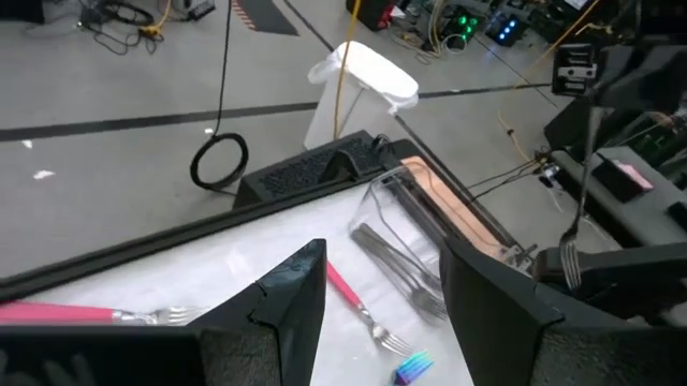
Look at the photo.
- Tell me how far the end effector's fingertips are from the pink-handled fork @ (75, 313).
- The fingertips are 39.6 centimetres from the pink-handled fork @ (75, 313).
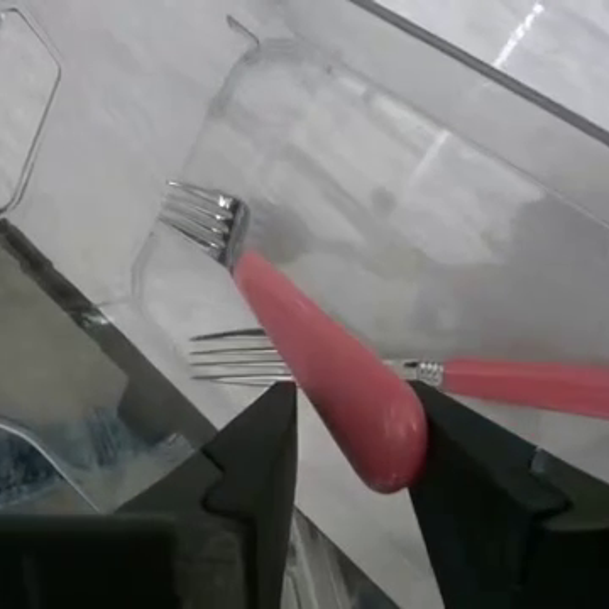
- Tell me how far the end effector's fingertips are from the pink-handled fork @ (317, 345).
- The fingertips are 1.3 centimetres from the pink-handled fork @ (317, 345).
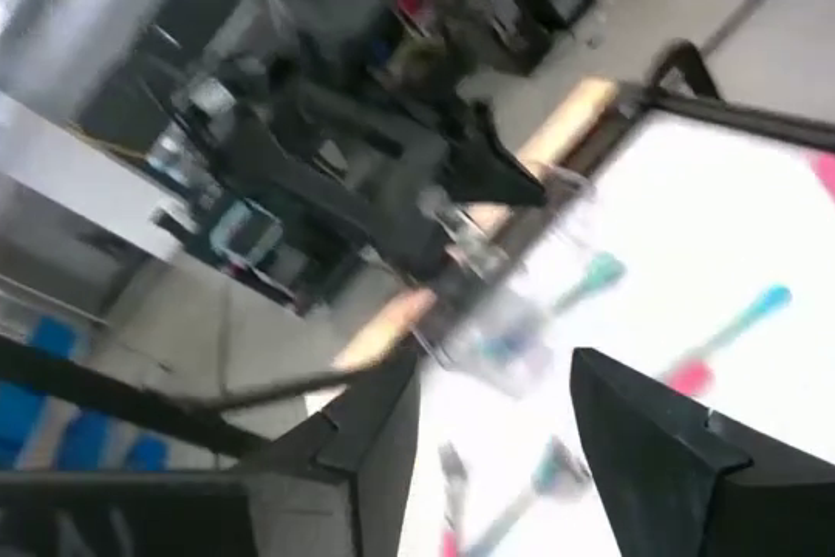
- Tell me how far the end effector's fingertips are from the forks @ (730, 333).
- The fingertips are 42.4 centimetres from the forks @ (730, 333).
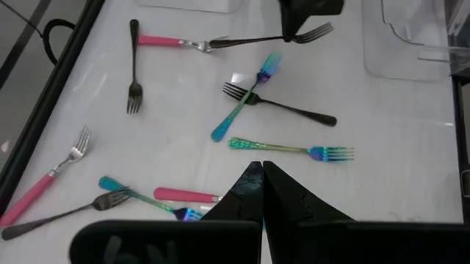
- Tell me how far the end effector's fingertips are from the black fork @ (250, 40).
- The fingertips are 42.1 centimetres from the black fork @ (250, 40).
